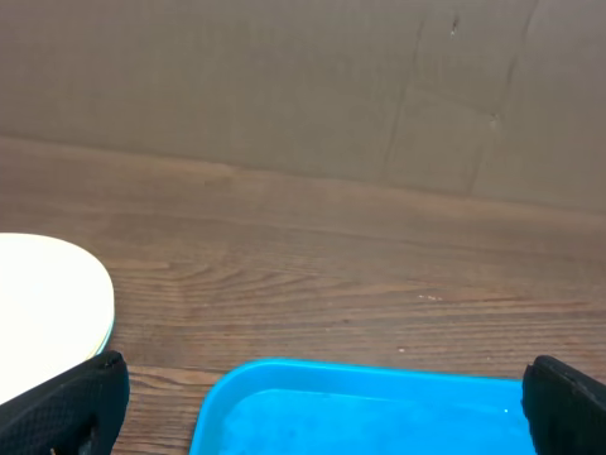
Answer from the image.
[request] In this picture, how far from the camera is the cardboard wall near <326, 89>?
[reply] roughly 57.3 centimeters
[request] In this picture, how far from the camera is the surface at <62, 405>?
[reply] roughly 7.5 centimeters
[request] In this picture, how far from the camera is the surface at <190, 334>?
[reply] roughly 32.3 centimeters
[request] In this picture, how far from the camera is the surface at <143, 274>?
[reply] roughly 37.6 centimeters
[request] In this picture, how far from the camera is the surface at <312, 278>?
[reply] roughly 40.6 centimeters
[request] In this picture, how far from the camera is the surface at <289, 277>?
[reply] roughly 40.1 centimeters
